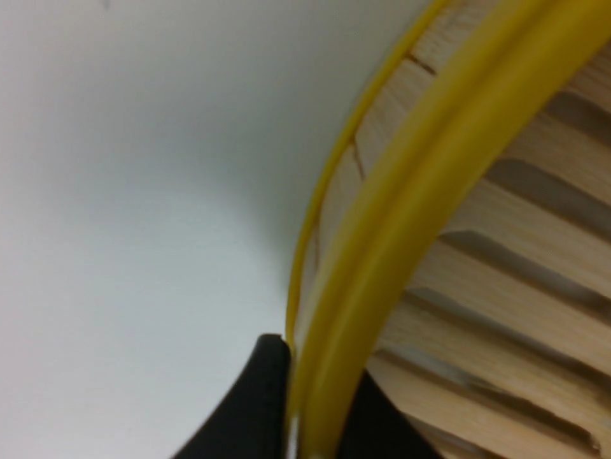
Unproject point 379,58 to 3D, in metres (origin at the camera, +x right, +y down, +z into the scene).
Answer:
(0.014, -0.032, 0.108)

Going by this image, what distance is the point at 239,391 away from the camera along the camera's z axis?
0.091m

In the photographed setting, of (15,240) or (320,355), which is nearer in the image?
(320,355)

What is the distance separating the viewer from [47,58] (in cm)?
10.9

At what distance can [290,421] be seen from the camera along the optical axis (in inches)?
3.22

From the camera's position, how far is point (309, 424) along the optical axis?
0.257 feet

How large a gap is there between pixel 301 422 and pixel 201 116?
62mm

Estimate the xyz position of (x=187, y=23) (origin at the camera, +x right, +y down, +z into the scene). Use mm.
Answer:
(-22, -38, 106)

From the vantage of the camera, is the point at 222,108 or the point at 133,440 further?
the point at 133,440

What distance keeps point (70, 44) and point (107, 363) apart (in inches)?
2.85

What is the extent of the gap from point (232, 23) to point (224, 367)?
0.077 m

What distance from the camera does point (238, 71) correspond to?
109mm

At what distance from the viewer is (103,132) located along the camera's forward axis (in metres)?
0.114

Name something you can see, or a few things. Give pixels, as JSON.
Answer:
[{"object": "steamer basket", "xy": [428, 153]}]

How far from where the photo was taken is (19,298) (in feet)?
0.425

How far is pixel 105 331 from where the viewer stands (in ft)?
0.434

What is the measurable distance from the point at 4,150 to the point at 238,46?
53mm

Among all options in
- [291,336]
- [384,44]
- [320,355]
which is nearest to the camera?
[320,355]
